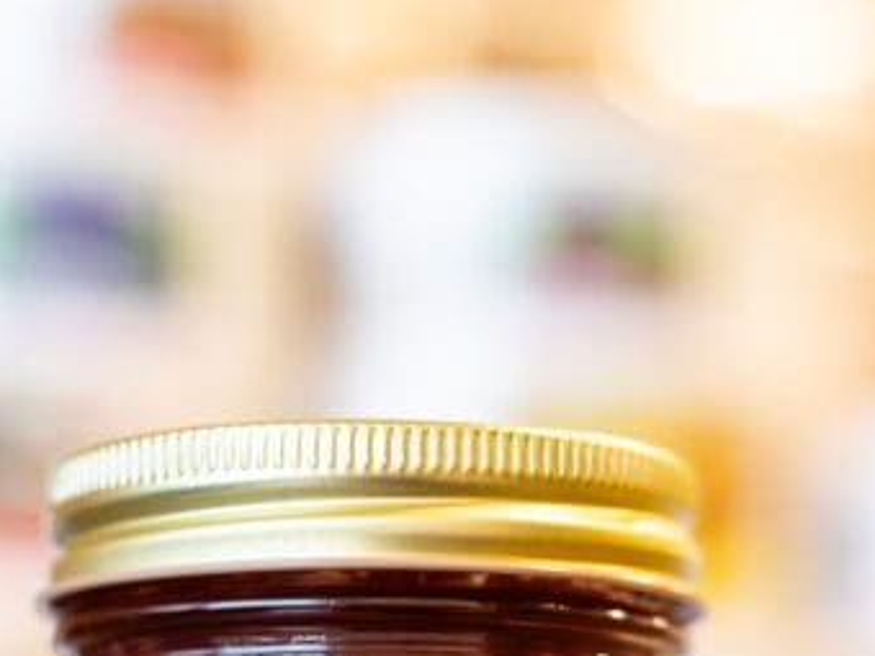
<question>How long is the gold metal lid physically?</question>
<answer>I'd guess 69 millimetres.</answer>
<question>depth of the gold metal lid</question>
<answer>555 millimetres.</answer>
